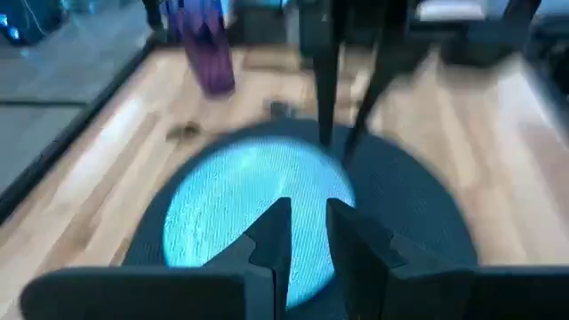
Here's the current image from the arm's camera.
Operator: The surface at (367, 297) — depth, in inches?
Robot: 2.6 inches
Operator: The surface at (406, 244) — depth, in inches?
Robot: 2.7 inches
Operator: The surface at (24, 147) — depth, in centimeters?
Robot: 180.3 centimeters
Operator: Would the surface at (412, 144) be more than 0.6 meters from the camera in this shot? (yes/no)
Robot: no
